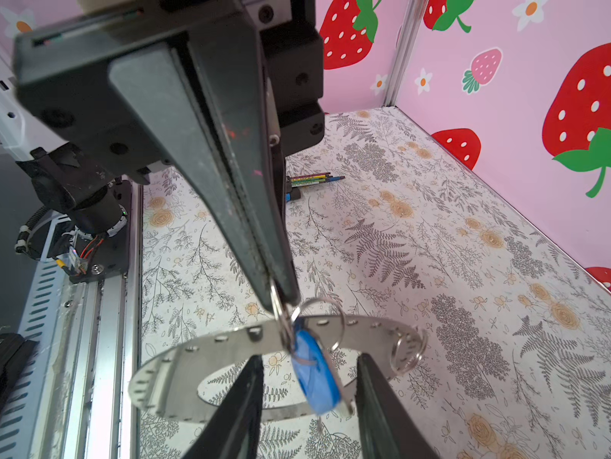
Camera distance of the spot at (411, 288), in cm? 40.3
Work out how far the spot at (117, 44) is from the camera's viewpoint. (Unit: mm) 75
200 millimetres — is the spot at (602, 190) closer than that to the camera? No
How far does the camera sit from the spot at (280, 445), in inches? 11.0
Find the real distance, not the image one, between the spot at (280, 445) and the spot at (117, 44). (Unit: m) 0.336
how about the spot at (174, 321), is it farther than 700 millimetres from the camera No
